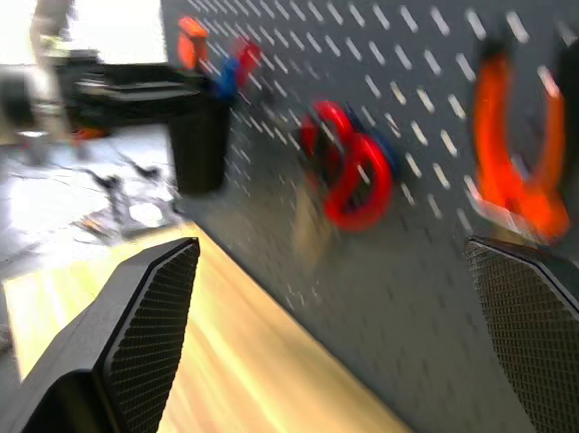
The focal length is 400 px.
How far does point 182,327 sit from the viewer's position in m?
0.092

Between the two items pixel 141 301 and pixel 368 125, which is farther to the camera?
pixel 368 125

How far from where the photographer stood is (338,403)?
380mm

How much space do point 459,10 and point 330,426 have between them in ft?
1.127

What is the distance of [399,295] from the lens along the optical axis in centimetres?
30.3

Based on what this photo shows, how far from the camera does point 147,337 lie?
7.2 cm

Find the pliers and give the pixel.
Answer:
[494,143]

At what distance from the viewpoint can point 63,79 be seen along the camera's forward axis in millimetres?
267

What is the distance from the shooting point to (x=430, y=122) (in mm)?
220

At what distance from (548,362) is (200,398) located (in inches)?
15.31

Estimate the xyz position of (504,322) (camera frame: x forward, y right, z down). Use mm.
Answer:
(86, 47, 23)

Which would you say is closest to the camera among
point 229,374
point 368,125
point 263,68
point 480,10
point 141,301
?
point 141,301

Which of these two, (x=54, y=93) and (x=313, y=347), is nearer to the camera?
(x=54, y=93)

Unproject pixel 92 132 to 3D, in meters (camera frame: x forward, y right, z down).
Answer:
(0.275, -0.138, -0.059)

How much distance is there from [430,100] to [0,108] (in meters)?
0.275

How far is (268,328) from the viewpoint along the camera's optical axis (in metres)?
0.471

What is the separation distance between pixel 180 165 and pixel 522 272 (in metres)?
0.280

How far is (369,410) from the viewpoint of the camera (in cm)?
37.0
